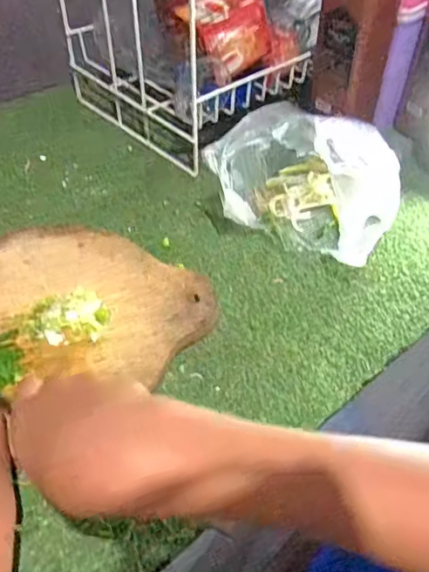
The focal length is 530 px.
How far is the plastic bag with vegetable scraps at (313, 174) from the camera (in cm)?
55.6
